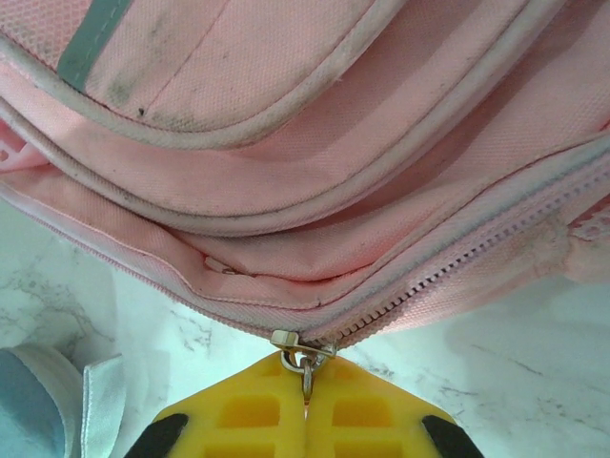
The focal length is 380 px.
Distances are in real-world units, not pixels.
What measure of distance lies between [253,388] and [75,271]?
18.9 cm

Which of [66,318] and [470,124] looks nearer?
[470,124]

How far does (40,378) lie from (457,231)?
20.7 cm

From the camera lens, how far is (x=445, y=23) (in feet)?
0.29

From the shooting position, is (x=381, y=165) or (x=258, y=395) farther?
(x=381, y=165)

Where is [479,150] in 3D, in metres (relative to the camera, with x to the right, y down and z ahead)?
(0.046, -0.022, 0.098)

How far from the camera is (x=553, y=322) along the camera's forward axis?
137 mm

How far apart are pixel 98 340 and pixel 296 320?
0.17 metres

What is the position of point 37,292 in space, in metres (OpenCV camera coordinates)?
(-0.163, 0.037, 0.226)

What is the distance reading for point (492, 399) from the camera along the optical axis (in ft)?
0.47

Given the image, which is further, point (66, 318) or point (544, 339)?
point (66, 318)

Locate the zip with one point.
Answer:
(457, 263)

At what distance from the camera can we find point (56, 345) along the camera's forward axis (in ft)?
0.72

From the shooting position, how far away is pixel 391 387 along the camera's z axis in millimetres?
74

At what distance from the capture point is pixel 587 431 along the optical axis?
0.431 ft

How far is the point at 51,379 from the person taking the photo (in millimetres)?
188

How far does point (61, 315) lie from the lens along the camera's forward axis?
0.22m
